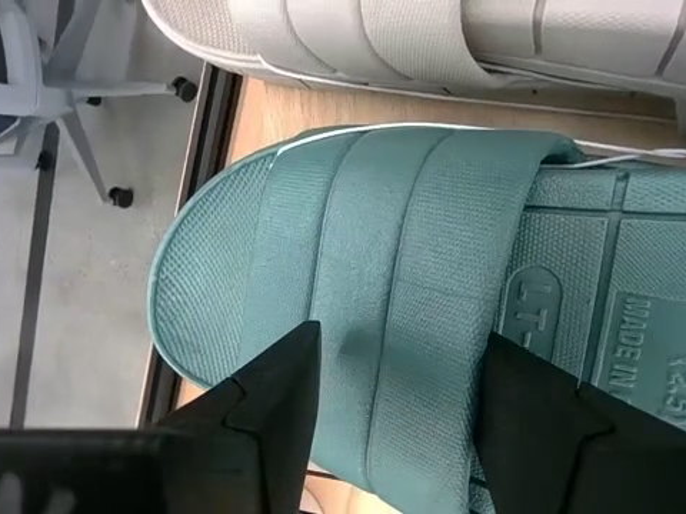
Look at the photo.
Report the depth value at the wide strap at [405, 244]. Answer: Somewhere near 4 inches.
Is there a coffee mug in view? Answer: No, there isn't one.
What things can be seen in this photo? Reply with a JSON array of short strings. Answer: ["green slide sandal", "white slide sandal", "black gripper fingers", "white cord", "wooden surface", "white chair base with black casters", "grey floor"]
Estimate the distance from the camera to the spot at [10, 374]. Answer: The depth is 65 inches.
By what amount is the spot at [169, 124] deeper than the spot at [638, 351]? Answer: Looks like 50 inches.
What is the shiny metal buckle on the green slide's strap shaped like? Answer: The green slide's strap has no metal buckle; it is a plain, ridged, textured band.
How far is the wide strap at [405, 244] to the spot at [83, 237]? Answer: 64 inches
